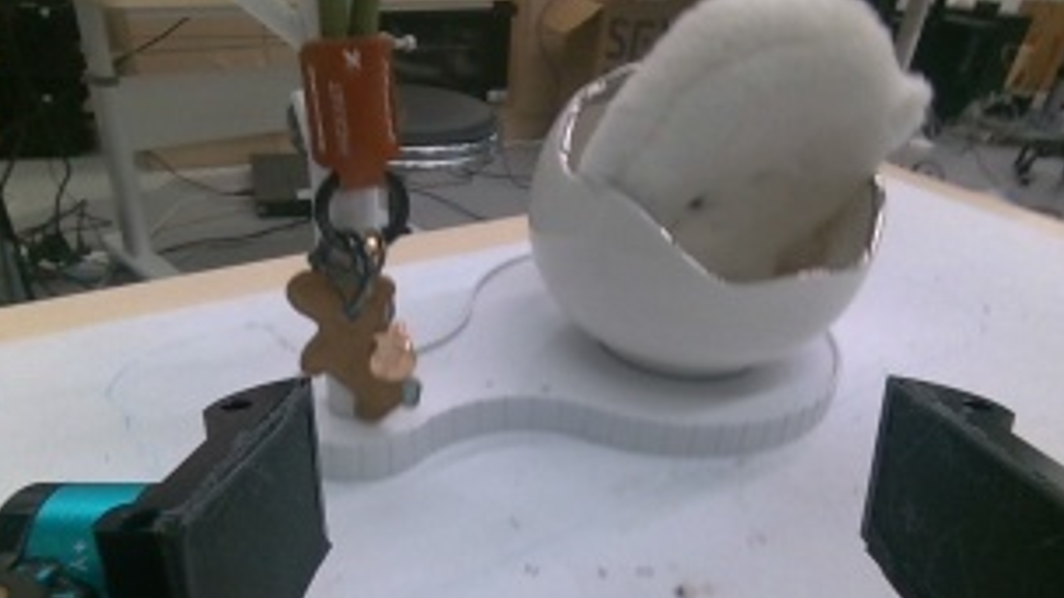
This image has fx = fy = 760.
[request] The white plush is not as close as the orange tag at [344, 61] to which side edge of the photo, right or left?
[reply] left
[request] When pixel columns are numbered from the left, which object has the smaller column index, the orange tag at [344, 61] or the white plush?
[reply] the orange tag
